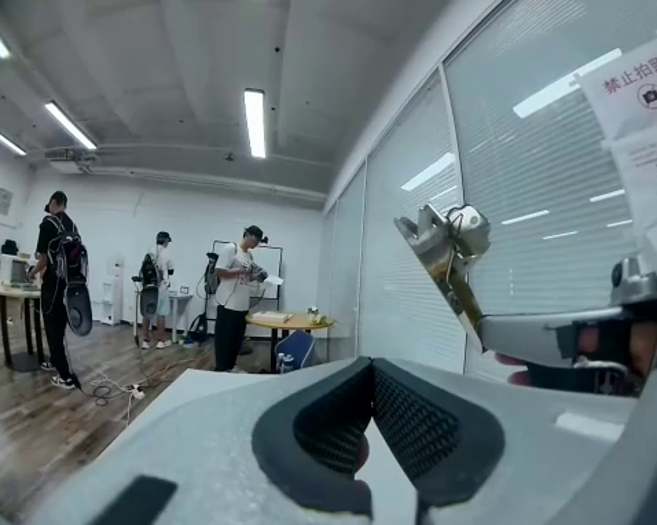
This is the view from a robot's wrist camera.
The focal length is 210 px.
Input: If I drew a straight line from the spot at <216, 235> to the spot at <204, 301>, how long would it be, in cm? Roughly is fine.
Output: Roughly 121 cm.
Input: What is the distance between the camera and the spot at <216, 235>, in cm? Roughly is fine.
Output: Depth: 379 cm.
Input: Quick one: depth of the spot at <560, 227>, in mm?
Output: Approximately 323 mm.
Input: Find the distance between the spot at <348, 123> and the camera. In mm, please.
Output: Approximately 2916 mm.
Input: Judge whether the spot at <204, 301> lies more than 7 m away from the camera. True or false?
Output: false
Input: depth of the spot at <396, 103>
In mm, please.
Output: Roughly 1344 mm.
